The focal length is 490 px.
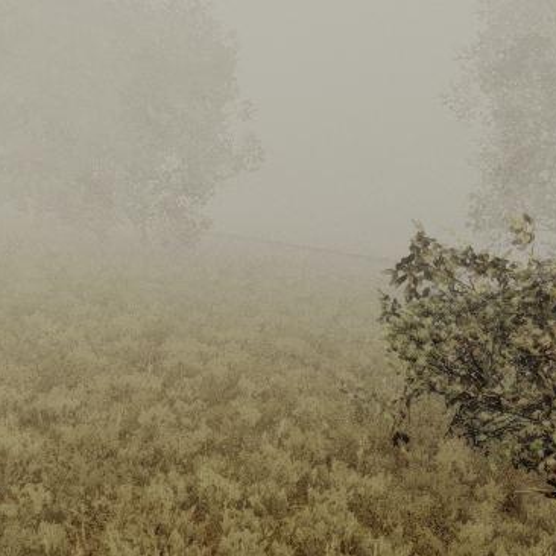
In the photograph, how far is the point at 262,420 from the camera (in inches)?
305

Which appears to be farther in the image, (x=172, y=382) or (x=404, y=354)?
(x=172, y=382)

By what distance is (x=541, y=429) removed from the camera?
18.2 feet

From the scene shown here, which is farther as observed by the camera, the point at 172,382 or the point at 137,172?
the point at 137,172

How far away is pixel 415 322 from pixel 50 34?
21.3m

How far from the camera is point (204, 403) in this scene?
7841 millimetres

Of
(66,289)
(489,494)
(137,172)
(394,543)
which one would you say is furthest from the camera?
(137,172)

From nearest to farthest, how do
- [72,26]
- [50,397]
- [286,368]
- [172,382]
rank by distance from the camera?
[50,397]
[172,382]
[286,368]
[72,26]

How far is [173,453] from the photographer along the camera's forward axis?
20.7ft

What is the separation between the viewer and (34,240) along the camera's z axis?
1974cm

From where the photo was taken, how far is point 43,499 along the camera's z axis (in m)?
4.70

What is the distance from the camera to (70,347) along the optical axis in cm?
946

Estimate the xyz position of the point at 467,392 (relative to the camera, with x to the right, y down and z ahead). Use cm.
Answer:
(236, 144, 599)

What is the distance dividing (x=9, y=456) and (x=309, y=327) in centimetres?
875

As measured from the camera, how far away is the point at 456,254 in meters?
6.65

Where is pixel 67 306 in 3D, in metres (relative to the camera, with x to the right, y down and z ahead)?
(-5.22, 0.72, 12.14)

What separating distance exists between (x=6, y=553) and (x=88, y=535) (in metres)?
0.82

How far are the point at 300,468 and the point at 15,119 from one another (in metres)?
22.5

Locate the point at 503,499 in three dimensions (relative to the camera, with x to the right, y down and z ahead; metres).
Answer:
(2.88, 2.83, 6.08)

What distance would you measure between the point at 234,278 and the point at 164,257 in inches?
184

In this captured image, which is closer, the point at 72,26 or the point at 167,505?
the point at 167,505

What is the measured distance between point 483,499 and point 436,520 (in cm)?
126

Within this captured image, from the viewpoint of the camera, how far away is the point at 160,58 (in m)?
21.7
